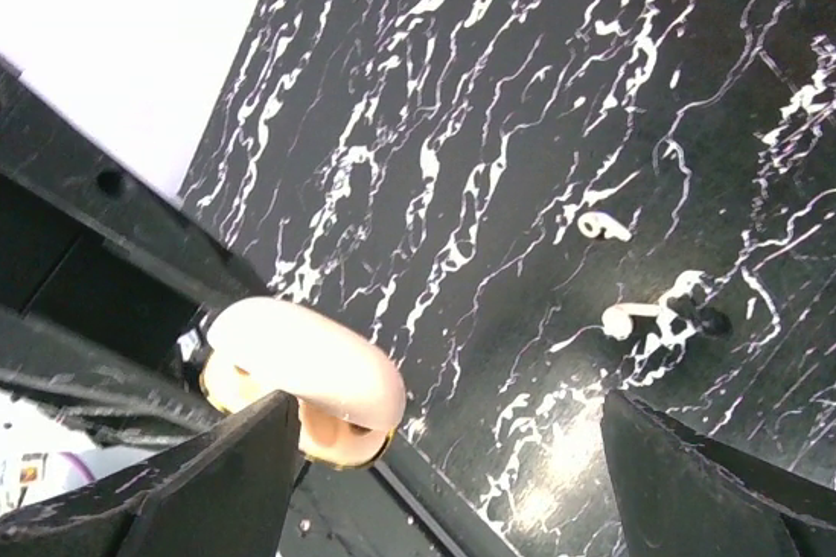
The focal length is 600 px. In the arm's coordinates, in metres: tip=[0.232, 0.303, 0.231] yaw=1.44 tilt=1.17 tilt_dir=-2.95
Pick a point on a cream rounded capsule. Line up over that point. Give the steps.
Cream rounded capsule: at (271, 343)
Spot straight below the gripper: (694, 419)
Gap right in the image ≈ -0.025 m
Gap up in the image ≈ 0.014 m
Image right, in the arm's axes = (cos(yaw), sin(yaw)) = (cos(1.44), sin(1.44)) = (0.130, 0.991)
Image up, in the arm's axes = (-sin(yaw), cos(yaw)) = (-0.991, 0.130)
Move = gap right × image right + gap up × image up = -0.025 × (0.130, 0.991) + 0.014 × (-0.991, 0.130) = (-0.017, -0.023) m
Target = tip + move = (0.232, 0.303) + (-0.017, -0.023) = (0.215, 0.280) m
Distance to move = √((-0.017)² + (-0.023)²) = 0.029 m
Lined up to begin with (within 0.02 m)? 0.029 ≥ 0.02, so no
